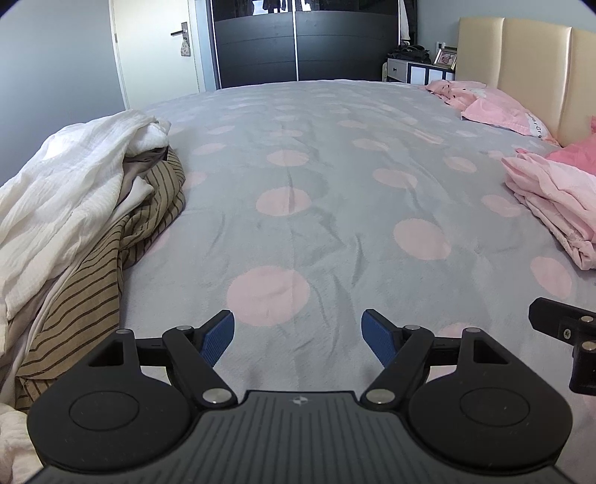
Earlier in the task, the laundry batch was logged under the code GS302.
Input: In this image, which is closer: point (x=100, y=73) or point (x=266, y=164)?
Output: point (x=266, y=164)
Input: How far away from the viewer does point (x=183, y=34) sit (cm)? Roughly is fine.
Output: 168 cm
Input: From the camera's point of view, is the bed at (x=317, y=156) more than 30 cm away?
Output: yes
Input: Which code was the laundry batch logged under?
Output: The laundry batch was logged under the code GS302.
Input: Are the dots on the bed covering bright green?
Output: No, they're pale pink.
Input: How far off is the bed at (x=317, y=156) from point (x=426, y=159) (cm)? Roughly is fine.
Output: 20 cm
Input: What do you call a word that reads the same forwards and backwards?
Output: A palindrome.
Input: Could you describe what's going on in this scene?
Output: A black gripper with blue-tipped jaws is held over a bed in a bedroom. White and brown striped fabric is heaped on the left, and pink fabric items lie on the right near a cream padded headboard. A white door and a dark wardrobe stand in the background.
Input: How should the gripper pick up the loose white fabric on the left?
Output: Pinch a fold gently and lift slowly.
